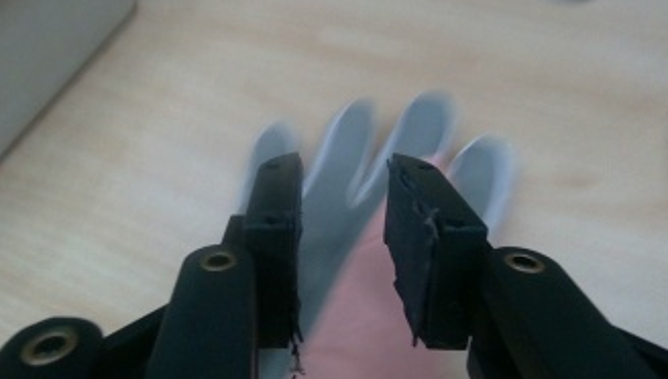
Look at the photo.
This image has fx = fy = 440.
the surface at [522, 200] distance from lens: 8.6 inches.
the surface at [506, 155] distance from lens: 8.6 inches.
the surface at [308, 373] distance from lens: 6.9 inches.
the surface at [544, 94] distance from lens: 9.9 inches.
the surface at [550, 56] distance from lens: 10.5 inches.
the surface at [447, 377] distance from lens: 7.0 inches.
